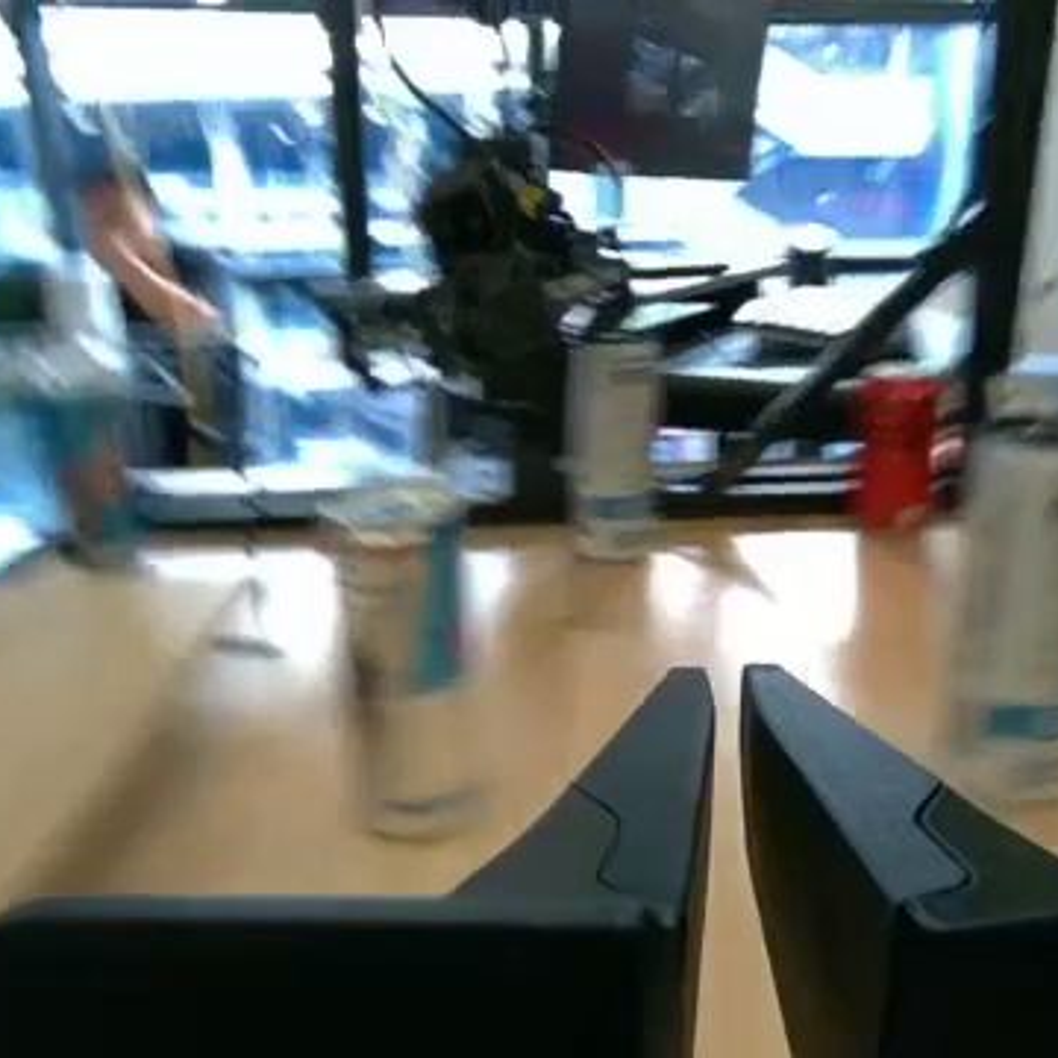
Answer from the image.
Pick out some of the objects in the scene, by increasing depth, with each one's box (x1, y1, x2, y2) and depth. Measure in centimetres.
white can: [320, 479, 479, 838], 34.3 cm
red can: [855, 364, 943, 532], 69.3 cm

